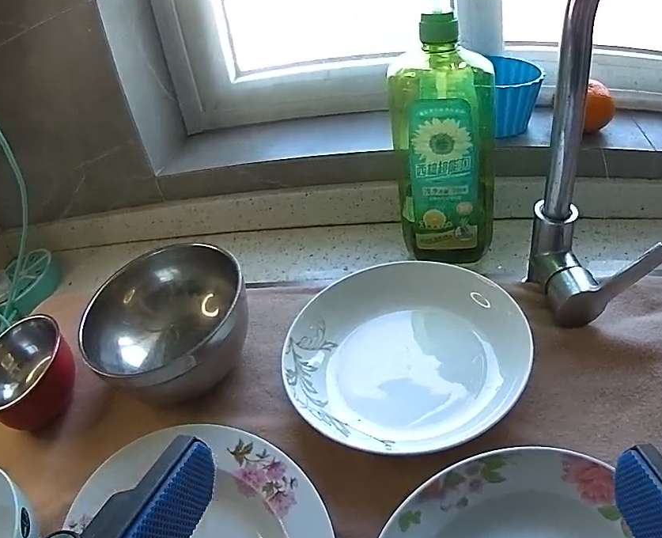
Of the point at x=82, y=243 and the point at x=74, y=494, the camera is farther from the point at x=82, y=243.
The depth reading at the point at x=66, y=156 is 22.6 in.
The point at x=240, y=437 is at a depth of 12.3 in.
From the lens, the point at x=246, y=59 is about 24.3 in away.
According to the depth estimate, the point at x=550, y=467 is 9.8 in from the camera.
